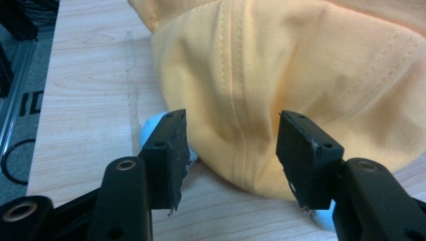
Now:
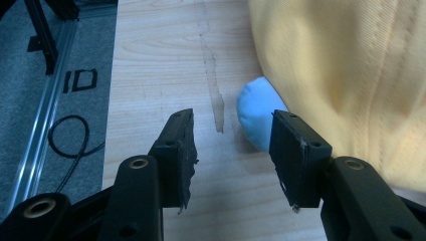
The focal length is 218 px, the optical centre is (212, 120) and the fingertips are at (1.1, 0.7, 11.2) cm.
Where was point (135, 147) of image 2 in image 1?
[58, 177]
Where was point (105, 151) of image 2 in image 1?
[29, 183]
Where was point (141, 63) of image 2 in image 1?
[70, 98]
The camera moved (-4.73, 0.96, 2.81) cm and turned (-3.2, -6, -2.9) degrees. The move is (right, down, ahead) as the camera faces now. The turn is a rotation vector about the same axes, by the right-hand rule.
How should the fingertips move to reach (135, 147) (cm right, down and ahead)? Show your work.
Match in image 1: (58, 177)
Lens distortion: small
With the camera's turn undone = (58, 177) rotated by (3.2, 6, 2.9) degrees = (89, 154)
Disparity in x = 89 − 135 = -46 px
Pixels from centre = 89 − 212 = -123 px
Depth = (focal length × move right − pixels from centre × move ahead) ÷ disparity = (218 × (-4.73) − (-123) × 2.81) ÷ (-46) = (-1031.14 − (-345.63)) ÷ (-46) = -685.51 ÷ (-46) = 14.9 cm
Right of the camera = (x − centre x) × depth ÷ focal length = (135 − 212) × 14.9 ÷ 218 = -5.3 cm
Down from the camera = (y − centre y) × depth ÷ focal length = (147 − 120) × 14.9 ÷ 218 = 1.8 cm
From the fingertips = (right, down, depth) − fingertips = (-5.3, 1.8, 14.9) − (1.1, 0.7, 11.2) = (-6.4, 1.1, 3.7) cm
Between the fingers? no
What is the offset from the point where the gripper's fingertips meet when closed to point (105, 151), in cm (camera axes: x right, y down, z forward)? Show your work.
Match in image 1: (29, 183)
Lens distortion: small
With the camera's turn undone = (29, 183) rotated by (3.2, 6, 2.9) degrees = (65, 158)
Disparity in x = 65 − 105 = -40 px
Pixels from centre = 65 − 212 = -147 px
Depth = (focal length × move right − pixels from centre × move ahead) ÷ disparity = (218 × (-4.73) − (-147) × 2.81) ÷ (-40) = (-1031.14 − (-413.07)) ÷ (-40) = -618.07 ÷ (-40) = 15.5 cm
Right of the camera = (x − centre x) × depth ÷ focal length = (105 − 212) × 15.5 ÷ 218 = -7.6 cm
Down from the camera = (y − centre y) × depth ÷ focal length = (151 − 120) × 15.5 ÷ 218 = 2.2 cm
From the fingertips = (right, down, depth) − fingertips = (-7.6, 2.2, 15.5) − (1.1, 0.7, 11.2) = (-8.7, 1.5, 4.3) cm
Between the fingers? no
